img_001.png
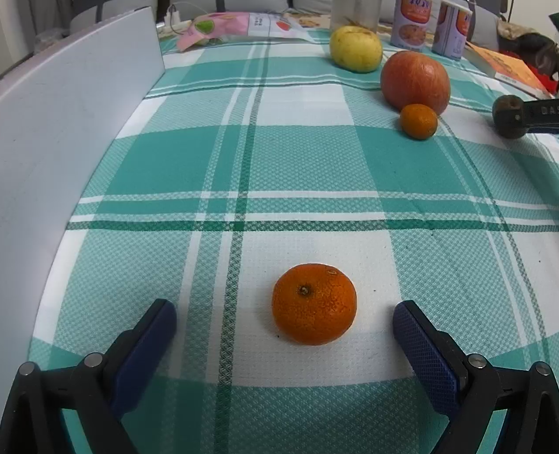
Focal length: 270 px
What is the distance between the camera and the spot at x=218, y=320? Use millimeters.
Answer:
112 millimetres
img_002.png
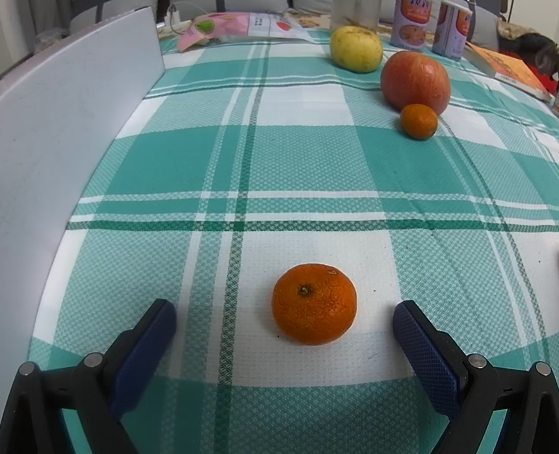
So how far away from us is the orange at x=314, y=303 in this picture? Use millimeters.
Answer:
93 millimetres
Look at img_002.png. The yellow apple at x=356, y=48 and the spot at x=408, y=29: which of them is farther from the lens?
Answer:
the spot at x=408, y=29
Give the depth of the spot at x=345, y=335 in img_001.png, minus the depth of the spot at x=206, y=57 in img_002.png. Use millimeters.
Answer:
-217 millimetres
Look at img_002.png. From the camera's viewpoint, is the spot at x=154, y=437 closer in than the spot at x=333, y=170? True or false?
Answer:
true
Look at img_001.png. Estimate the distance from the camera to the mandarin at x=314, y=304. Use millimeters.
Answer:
92 millimetres
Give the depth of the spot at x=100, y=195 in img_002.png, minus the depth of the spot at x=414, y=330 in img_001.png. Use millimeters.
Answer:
75 millimetres
